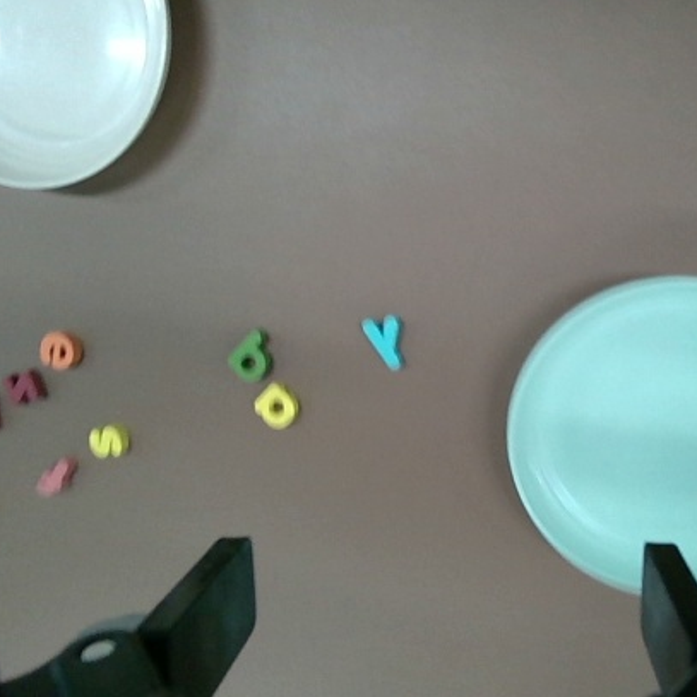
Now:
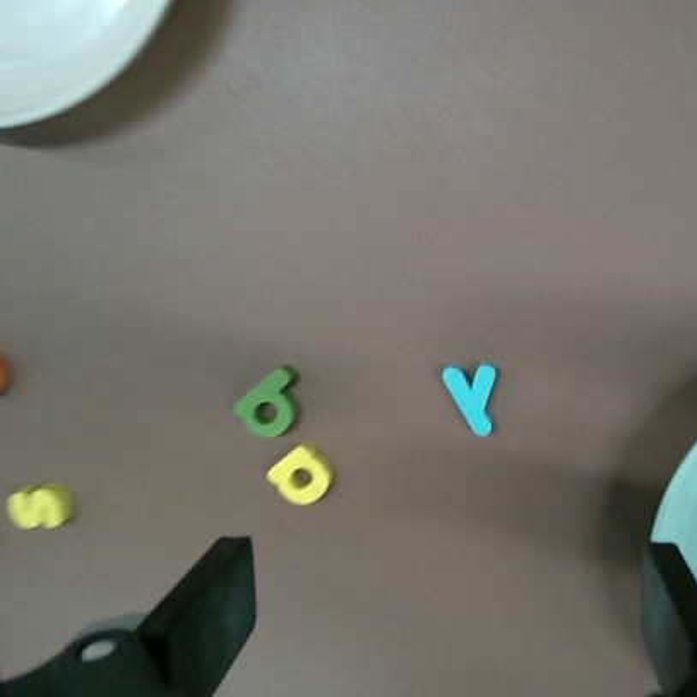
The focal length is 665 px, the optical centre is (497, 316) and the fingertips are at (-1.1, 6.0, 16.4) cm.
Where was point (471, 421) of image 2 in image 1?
[386, 359]
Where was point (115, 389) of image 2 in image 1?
[150, 356]
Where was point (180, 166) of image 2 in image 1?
[179, 200]
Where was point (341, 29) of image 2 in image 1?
[280, 95]
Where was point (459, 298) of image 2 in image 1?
[370, 272]
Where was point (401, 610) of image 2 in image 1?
[351, 500]
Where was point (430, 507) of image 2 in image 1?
[365, 423]
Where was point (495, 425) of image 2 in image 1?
[403, 361]
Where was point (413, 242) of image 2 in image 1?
[336, 235]
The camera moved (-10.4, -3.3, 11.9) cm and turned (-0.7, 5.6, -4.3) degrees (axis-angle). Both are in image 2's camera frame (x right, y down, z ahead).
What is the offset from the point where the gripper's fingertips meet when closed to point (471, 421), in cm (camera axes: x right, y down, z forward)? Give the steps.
In image 1: (386, 359)
Lens distortion: small
Without the rotation = (386, 359) rotated by (0.7, -5.6, 4.3) degrees = (315, 341)
Parallax in x = 315 - 471 = -156 px
Pixels from centre = 315 - 497 = -182 px
Depth = (focal length * move right - pixels from centre * move ahead) / parallax = (665 * (-10.4) - (-182) * 11.9) / (-156) = (-6916 - (-2165.8)) / (-156) = -4750.2 / (-156) = 30.4 cm
Right of the camera = (x - centre x) * depth / focal length = (471 - 497) * 30.4 / 665 = -1.2 cm
Down from the camera = (y - centre y) * depth / focal length = (421 - 316) * 30.4 / 665 = 4.8 cm
Offset = (right, down, depth) - fingertips = (-1.2, 4.8, 30.4) - (-1.1, 6.0, 16.4) = (-0.1, -1.2, 14.0) cm
Between the fingers? no
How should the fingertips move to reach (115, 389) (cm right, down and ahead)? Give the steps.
In image 1: (150, 356)
Lens distortion: small
Without the rotation = (150, 356) rotated by (0.7, -5.6, 4.3) degrees = (61, 320)
Parallax in y = 320 - 389 = -69 px
Pixels from centre = 320 - 316 = 4 px
Depth = (focal length * move down - pixels from centre * move ahead) / parallax = (665 * (-3.3) - 4 * 11.9) / (-69) = (-2194.5 - 47.6) / (-69) = -2242.1 / (-69) = 32.5 cm
Right of the camera ~ -18.9 cm
Down from the camera ~ 3.6 cm
Offset = (right, down, depth) - fingertips = (-18.9, 3.6, 32.5) - (-1.1, 6.0, 16.4) = (-17.8, -2.4, 16.1) cm
Between the fingers? no
